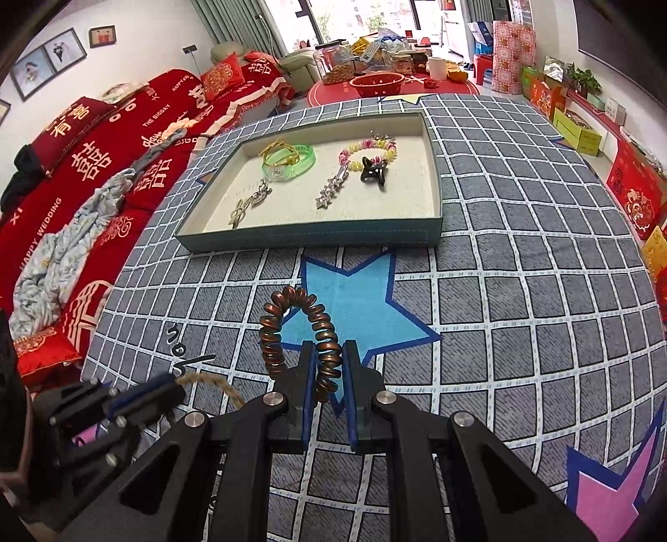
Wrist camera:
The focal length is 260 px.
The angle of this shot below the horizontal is 53 deg.
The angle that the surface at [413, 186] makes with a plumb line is 88 deg.
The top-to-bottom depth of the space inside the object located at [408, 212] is 3.0 cm.
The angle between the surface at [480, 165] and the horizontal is 0 deg.
